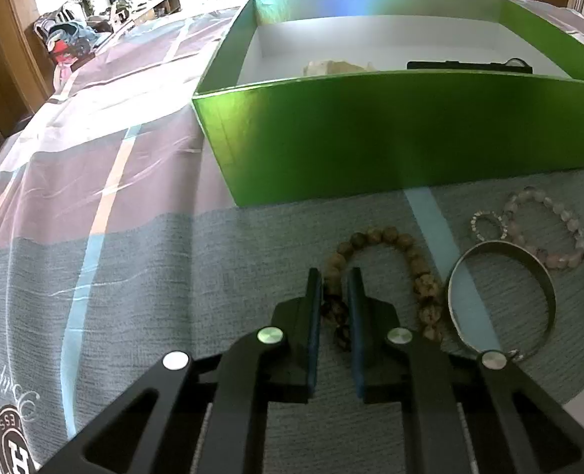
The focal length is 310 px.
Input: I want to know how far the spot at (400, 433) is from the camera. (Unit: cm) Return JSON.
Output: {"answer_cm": 10}
